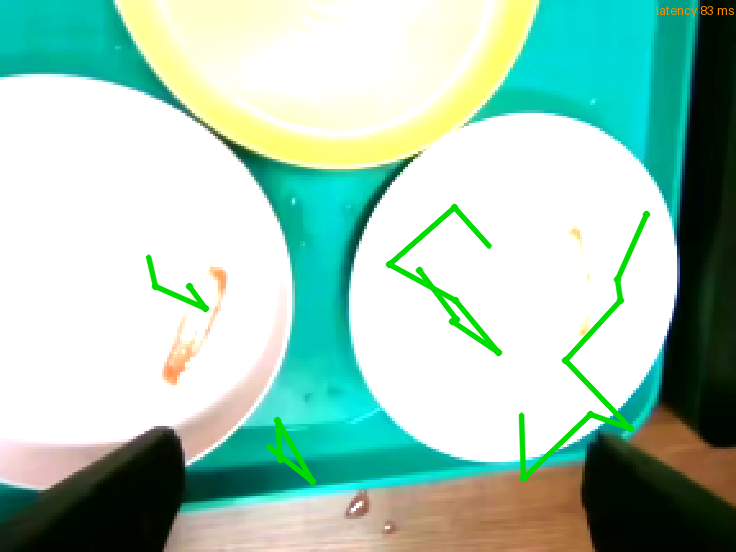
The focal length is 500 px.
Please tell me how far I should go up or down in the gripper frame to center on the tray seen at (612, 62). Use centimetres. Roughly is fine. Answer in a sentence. In the tool frame, the up-or-down offset from the tool line to the tray seen at (612, 62) is 6 centimetres up.
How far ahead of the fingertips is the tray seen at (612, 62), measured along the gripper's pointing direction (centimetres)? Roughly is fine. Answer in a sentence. In the gripper's forward direction, the gap from the tips to the tray seen at (612, 62) measures 22 centimetres.
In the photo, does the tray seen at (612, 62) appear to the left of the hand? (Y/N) N
